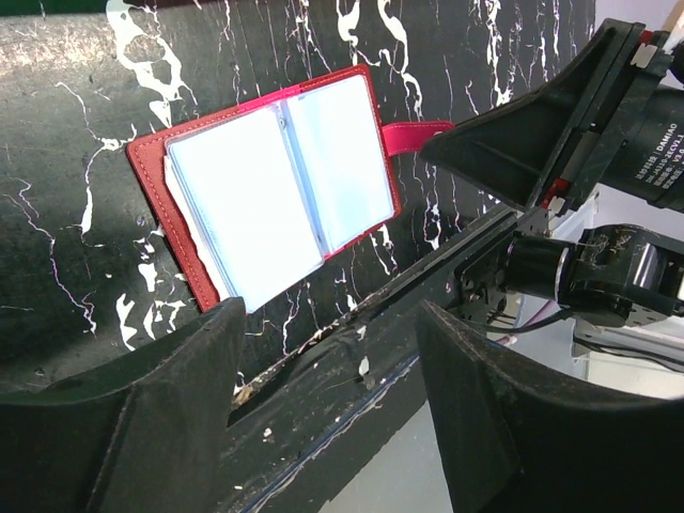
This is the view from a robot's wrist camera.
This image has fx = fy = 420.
1. Report the depth value at point (190, 205).
20.1 centimeters.
2. I'd like the distance from the camera to point (497, 131).
24.2 centimeters.
3. Is point (191, 88) nearer the camera than point (367, 348), or is it the reverse?
Point (191, 88).
4. Report the depth value at point (549, 284).
40.4 centimeters.
5. How far do you reckon point (549, 284) is from point (497, 131)?
22.1 centimeters.
6. So is point (137, 373) further from the camera than 4 centimeters, would you say?
Yes.
7. Camera-to-point (252, 384) range?
25.1 centimeters.
